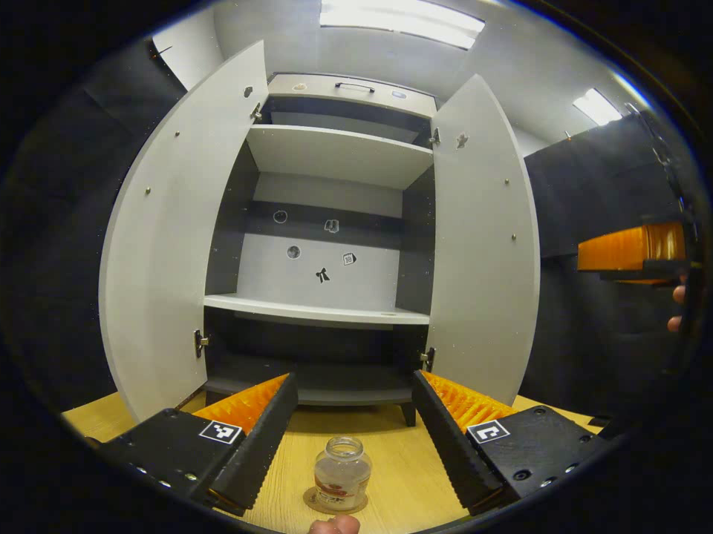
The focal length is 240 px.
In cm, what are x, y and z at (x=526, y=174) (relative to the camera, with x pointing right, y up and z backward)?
(23.3, 14.8, -24.6)

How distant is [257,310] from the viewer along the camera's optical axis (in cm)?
40.0

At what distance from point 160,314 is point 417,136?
789 mm

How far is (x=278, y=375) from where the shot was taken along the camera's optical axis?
0.509 m

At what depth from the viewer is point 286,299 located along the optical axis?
2.225 ft

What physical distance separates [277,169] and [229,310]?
18.94 inches

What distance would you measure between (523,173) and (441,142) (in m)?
0.298

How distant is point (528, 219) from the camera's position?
0.245m

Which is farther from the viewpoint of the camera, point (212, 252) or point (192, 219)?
point (212, 252)

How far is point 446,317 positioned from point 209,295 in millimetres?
476

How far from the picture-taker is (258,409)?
0.093 meters

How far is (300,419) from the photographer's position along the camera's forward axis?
45.0cm

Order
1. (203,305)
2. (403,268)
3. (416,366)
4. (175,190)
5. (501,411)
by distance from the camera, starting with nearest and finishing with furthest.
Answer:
(501,411)
(175,190)
(203,305)
(416,366)
(403,268)

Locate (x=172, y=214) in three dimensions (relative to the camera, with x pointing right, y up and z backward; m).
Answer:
(-0.236, 0.078, -0.234)

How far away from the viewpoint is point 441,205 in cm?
47.4

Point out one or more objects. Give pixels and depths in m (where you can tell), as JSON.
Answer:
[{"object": "coaster", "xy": [313, 501]}, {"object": "cabinet", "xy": [335, 245], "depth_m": 0.709}, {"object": "bottle", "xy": [342, 475]}, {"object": "wooden table", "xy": [402, 475]}]

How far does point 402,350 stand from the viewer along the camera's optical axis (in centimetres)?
60.0

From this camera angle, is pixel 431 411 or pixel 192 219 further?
pixel 192 219
